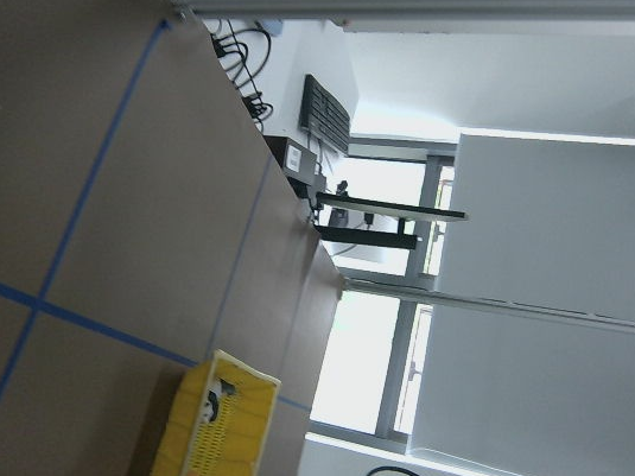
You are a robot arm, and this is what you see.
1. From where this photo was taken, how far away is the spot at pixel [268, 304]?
1.115 m
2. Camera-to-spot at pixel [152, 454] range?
0.800 m
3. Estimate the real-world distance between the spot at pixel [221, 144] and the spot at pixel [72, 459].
0.479 m
